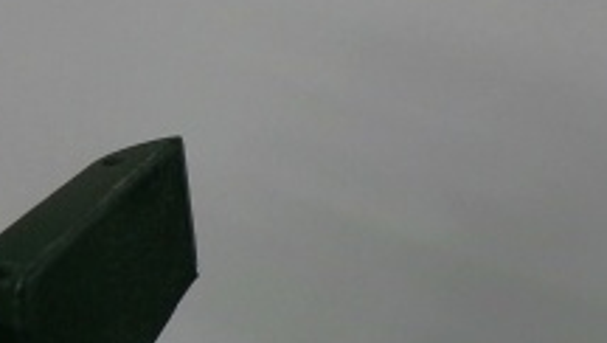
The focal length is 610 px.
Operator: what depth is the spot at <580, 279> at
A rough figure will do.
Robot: 6 in
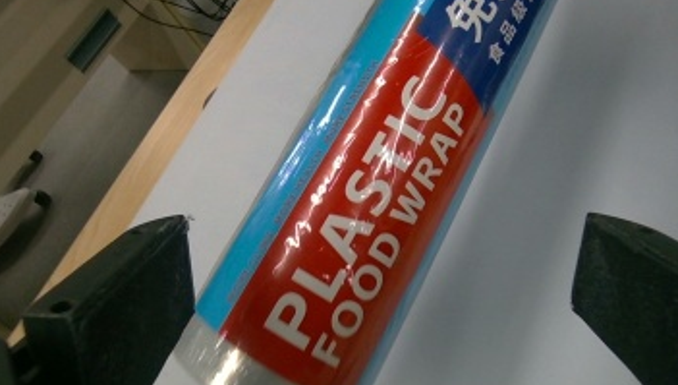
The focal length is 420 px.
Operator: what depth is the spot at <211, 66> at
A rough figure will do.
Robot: 19 in
